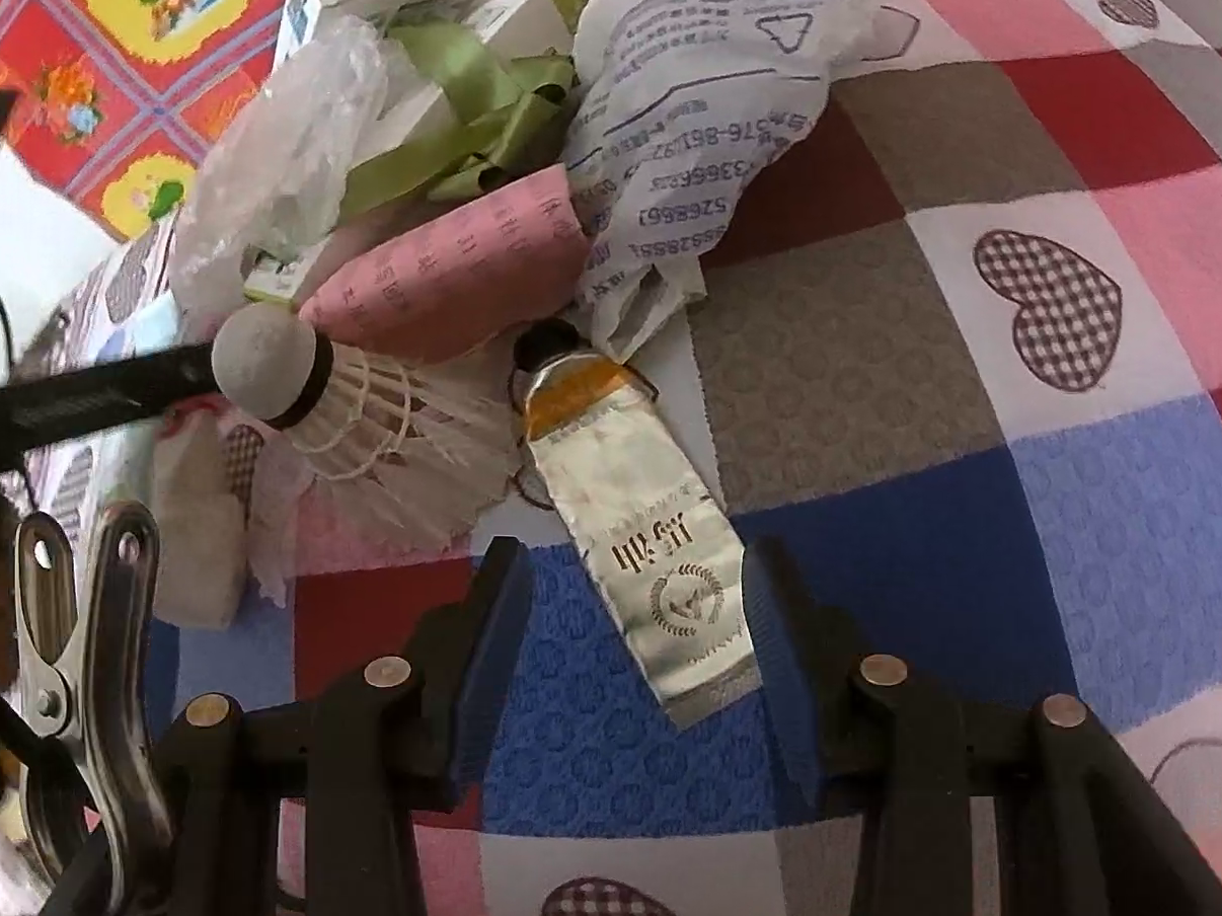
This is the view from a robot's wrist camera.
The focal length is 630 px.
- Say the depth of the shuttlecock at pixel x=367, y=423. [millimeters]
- About 142 mm from the camera.
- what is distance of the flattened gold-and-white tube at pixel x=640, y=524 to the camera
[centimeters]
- The depth is 15.8 cm.
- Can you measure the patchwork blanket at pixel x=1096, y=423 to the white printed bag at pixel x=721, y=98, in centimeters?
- 12.8 cm or so.
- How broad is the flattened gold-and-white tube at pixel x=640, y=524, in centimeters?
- Looks like 3.7 cm.
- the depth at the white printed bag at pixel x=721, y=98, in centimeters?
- Roughly 13.8 cm from the viewpoint.
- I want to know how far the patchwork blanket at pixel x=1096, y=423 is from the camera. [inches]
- 5.2 in, roughly.
